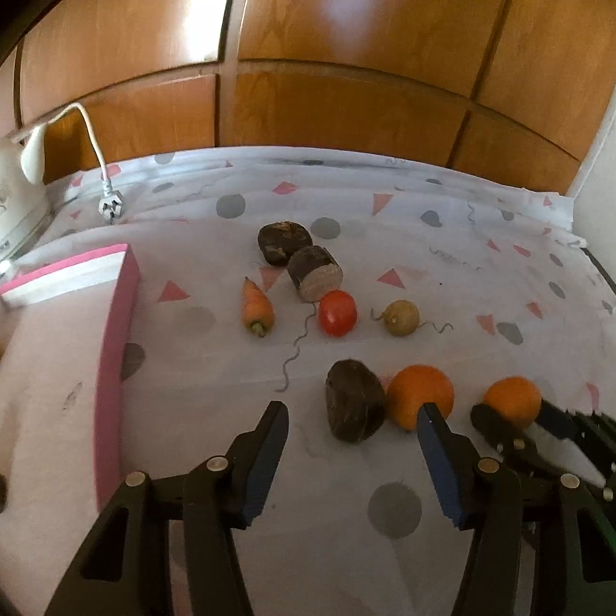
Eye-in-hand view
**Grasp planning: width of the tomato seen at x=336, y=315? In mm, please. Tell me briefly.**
The estimated width of the tomato seen at x=336, y=315 is 25mm.

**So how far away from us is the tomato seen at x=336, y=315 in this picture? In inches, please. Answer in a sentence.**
The tomato seen at x=336, y=315 lies at roughly 7.3in from the camera.

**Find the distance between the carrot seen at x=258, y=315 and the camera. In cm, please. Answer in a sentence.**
Measured from the camera, the carrot seen at x=258, y=315 is 17.3cm away.

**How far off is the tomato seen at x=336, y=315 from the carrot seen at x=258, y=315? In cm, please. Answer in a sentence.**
A string stretched from the carrot seen at x=258, y=315 to the tomato seen at x=336, y=315 would measure 4.9cm.

